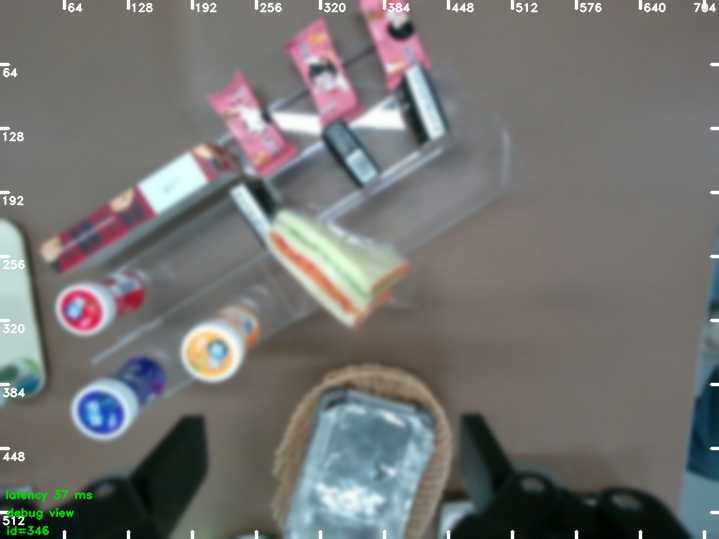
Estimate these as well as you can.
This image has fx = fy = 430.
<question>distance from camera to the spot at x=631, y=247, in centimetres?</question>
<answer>60 cm.</answer>
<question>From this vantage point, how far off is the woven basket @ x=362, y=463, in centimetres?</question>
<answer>60 cm.</answer>
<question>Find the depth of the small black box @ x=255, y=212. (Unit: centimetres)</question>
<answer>46 cm.</answer>
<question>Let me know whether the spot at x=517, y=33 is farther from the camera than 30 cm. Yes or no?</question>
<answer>Yes.</answer>
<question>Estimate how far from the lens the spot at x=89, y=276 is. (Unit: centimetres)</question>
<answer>62 cm.</answer>
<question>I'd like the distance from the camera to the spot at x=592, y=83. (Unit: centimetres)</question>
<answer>57 cm.</answer>
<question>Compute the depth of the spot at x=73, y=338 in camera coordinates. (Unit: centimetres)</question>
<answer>64 cm.</answer>
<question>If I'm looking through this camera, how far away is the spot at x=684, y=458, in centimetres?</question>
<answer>65 cm.</answer>
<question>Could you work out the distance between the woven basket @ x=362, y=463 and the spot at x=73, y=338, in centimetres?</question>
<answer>46 cm.</answer>
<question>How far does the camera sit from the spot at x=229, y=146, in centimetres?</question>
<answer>59 cm.</answer>
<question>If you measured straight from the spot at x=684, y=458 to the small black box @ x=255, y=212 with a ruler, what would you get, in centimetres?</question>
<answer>72 cm.</answer>
